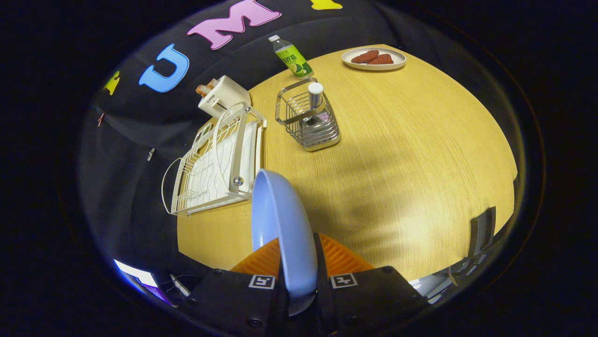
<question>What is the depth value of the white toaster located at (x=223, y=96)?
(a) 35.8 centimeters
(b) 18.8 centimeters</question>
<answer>a</answer>
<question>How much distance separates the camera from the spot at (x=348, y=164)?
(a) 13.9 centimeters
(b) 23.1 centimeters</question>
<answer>b</answer>
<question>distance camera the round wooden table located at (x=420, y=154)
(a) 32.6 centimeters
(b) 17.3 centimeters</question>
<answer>b</answer>
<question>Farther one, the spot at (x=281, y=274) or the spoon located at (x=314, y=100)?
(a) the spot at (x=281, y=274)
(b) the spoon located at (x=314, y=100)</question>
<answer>b</answer>
